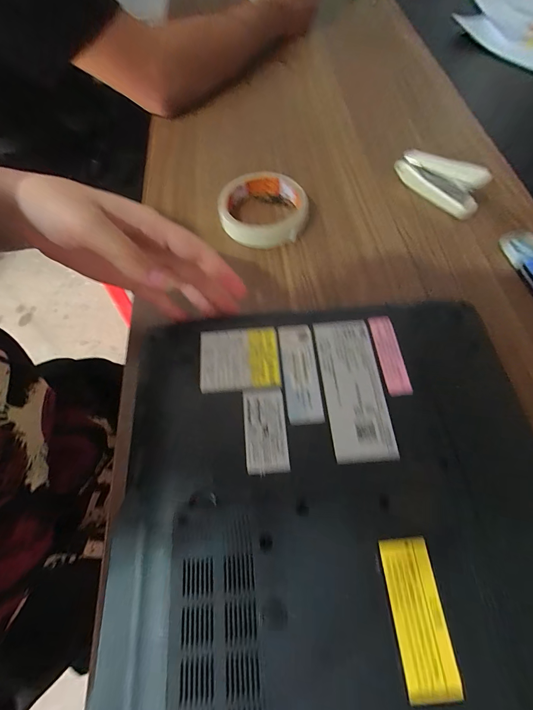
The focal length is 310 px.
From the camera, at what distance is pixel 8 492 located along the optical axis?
0.650 ft

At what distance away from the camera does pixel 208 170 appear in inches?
18.76

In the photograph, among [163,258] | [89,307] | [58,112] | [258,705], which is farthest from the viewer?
[89,307]

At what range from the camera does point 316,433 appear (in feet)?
0.66

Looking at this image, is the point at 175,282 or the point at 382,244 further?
the point at 382,244

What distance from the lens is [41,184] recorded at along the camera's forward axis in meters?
0.19

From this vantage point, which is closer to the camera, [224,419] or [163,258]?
[224,419]

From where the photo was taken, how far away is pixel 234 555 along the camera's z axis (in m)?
0.17

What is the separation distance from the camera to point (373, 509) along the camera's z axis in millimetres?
179

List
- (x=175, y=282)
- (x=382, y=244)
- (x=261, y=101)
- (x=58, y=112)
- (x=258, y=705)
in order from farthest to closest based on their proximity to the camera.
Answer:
(x=58, y=112)
(x=261, y=101)
(x=382, y=244)
(x=175, y=282)
(x=258, y=705)

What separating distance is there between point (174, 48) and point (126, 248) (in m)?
0.37

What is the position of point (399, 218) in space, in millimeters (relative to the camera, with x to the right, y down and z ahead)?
(139, -142, 329)

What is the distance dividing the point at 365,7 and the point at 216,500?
0.88 m

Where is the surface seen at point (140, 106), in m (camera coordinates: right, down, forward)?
(-0.166, -0.328, 0.415)

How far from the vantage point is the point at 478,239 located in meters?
0.32

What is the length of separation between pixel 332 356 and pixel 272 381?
4.6 cm

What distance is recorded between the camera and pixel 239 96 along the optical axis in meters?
0.43

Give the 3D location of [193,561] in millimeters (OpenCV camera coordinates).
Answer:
(-39, 110, 168)

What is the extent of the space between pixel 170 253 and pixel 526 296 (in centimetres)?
30.9

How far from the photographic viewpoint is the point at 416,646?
0.502ft

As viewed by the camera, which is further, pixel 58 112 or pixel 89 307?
pixel 89 307

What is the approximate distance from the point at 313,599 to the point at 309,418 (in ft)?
0.31

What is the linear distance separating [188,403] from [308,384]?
0.08m
